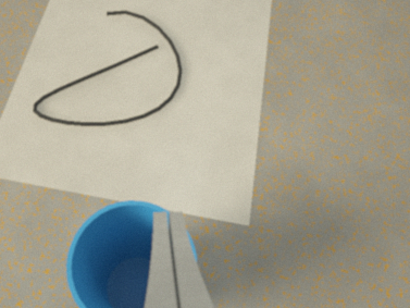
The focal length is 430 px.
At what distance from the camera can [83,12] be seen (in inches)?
18.39

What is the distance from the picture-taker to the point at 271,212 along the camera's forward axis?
0.388 metres

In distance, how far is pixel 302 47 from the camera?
475 mm

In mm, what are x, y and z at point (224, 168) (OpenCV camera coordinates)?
(17, 14, 401)

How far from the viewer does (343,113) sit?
0.442 m

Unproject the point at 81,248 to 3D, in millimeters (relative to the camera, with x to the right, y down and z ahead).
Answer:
(-79, 60, 264)

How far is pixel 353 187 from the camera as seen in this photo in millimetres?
408

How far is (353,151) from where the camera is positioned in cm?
42.4

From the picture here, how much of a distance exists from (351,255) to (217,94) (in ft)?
0.630

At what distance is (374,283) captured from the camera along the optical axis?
372 mm

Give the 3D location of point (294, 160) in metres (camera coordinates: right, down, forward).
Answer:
(0.082, 0.006, 0.413)

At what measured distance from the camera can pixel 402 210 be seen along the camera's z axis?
0.403 metres

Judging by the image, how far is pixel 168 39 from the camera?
45.7 cm
